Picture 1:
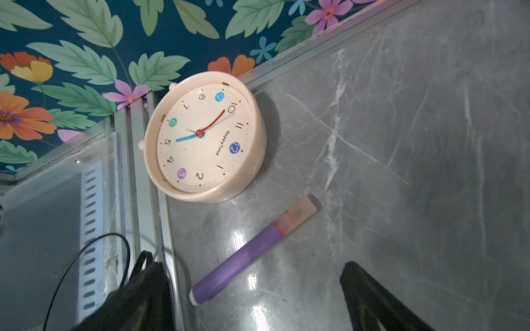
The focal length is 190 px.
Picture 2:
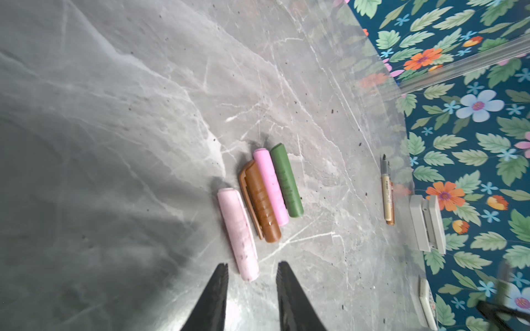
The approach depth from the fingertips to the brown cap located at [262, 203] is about 4.7 cm.
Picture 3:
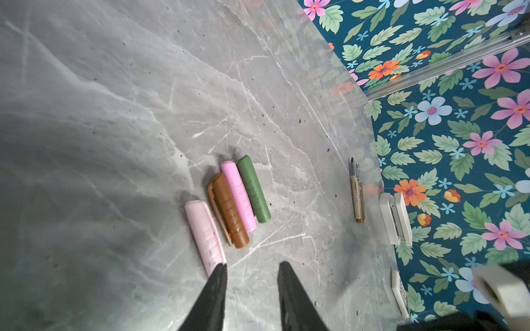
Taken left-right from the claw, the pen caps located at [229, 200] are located 1.8 cm to the left.
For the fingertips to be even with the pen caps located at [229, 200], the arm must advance 5.7 cm.
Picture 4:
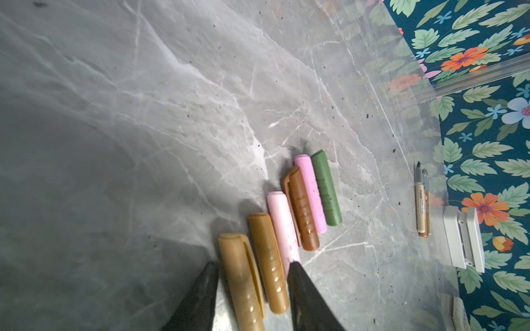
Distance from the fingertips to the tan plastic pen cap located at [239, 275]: 0.8 cm.
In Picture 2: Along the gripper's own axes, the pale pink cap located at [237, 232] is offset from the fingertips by 0.9 cm to the left, 0.1 cm up and 2.6 cm forward.
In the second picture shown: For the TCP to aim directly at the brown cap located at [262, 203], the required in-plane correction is 0.7 cm to the right and 0.6 cm up.
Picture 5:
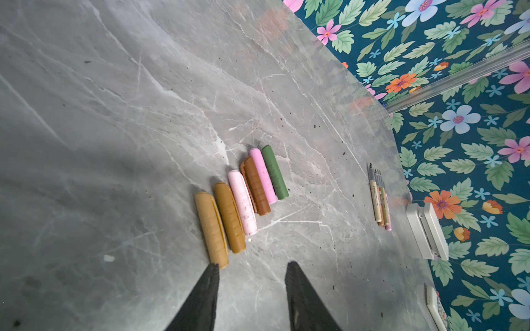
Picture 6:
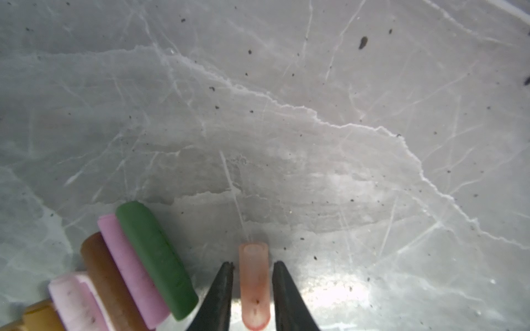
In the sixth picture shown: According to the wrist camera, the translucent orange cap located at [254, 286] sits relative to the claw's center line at 0.3 cm down.
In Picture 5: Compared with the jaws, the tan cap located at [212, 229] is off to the left.
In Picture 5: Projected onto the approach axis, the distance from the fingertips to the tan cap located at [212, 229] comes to 5.0 cm.
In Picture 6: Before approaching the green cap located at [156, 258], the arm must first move 4.5 cm to the left and 1.3 cm up.
